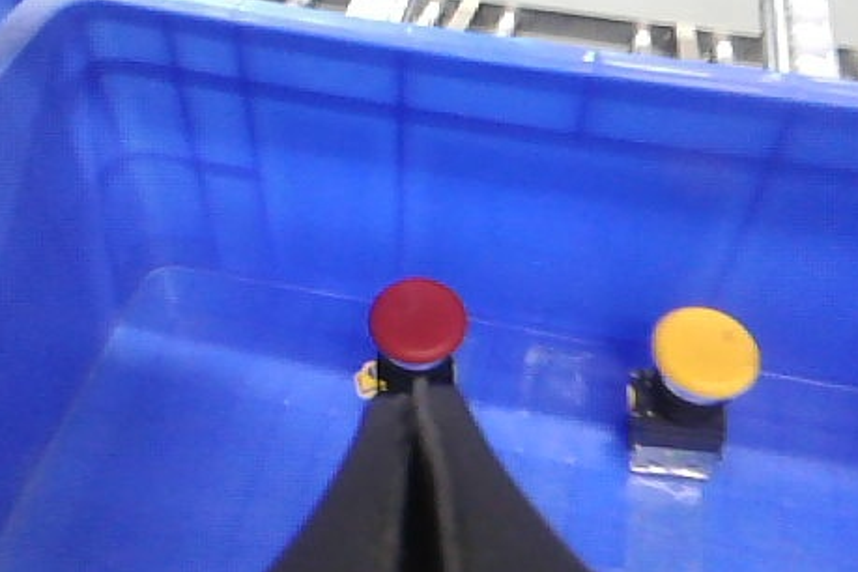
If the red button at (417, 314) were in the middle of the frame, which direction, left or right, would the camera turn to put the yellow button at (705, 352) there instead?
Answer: right
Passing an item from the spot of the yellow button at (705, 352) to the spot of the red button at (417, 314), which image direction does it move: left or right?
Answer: left
